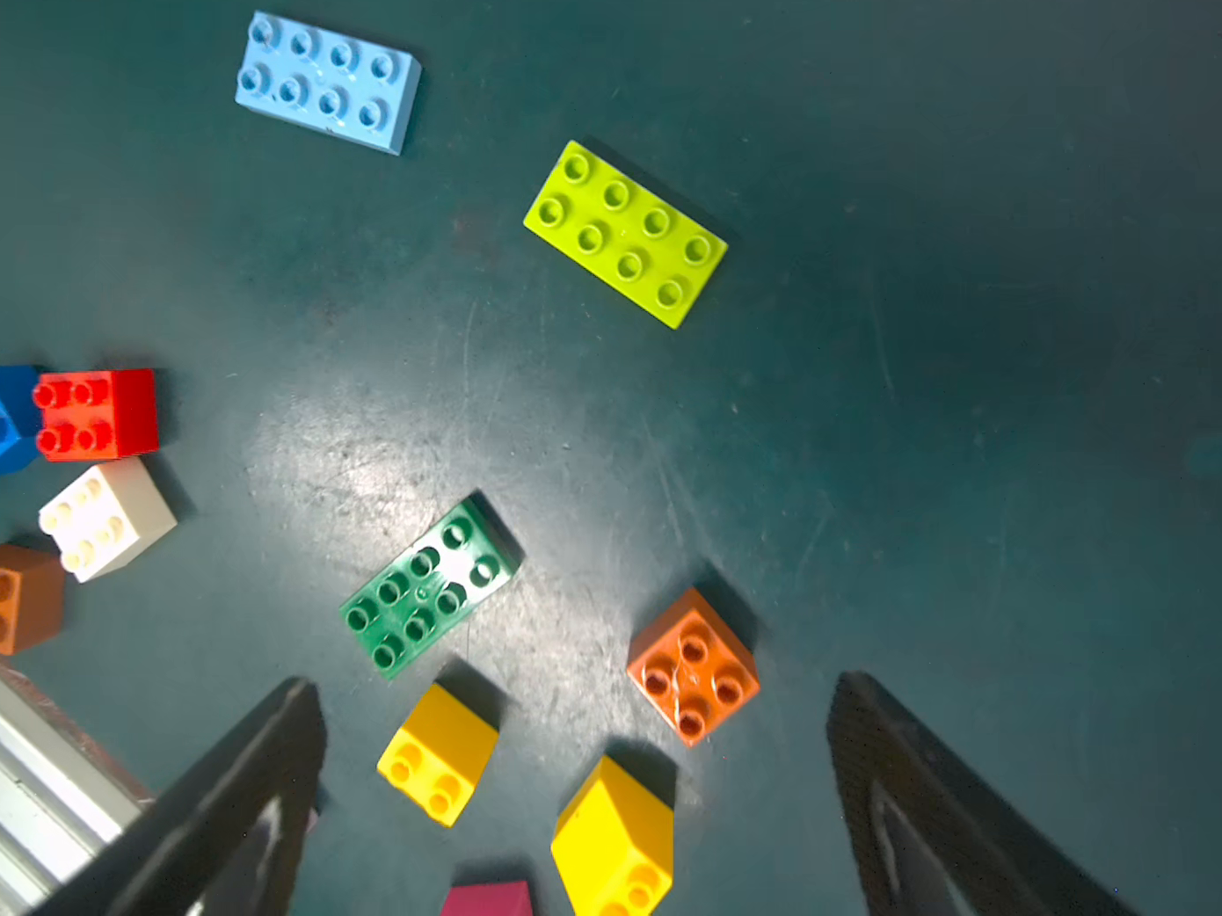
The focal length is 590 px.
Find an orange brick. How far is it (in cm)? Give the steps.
Location: (693, 665)
Endpoints: (651, 703), (732, 634)
Apparent span = √((732 - 651)² + (703 - 634)²) = 106 px
True span ≈ 3.4 cm
Distance = focal length × true span / apparent span = 590 × 3.4 / 106 = 18.9 cm
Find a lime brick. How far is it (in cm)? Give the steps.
Location: (599, 214)
Endpoints: (546, 182), (703, 287)
Apparent span = √((703 - 546)² + (287 - 182)²) = 189 px
True span ≈ 6.4 cm
Distance = focal length × true span / apparent span = 590 × 6.4 / 189 = 20.0 cm
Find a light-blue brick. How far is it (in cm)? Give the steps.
Location: (317, 78)
Endpoints: (243, 58), (411, 106)
Apparent span = √((411 - 243)² + (106 - 58)²) = 175 px
True span ≈ 6.8 cm
Distance = focal length × true span / apparent span = 590 × 6.8 / 175 = 22.9 cm
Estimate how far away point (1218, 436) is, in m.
0.187
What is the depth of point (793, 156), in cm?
20.4
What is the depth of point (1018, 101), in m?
0.193
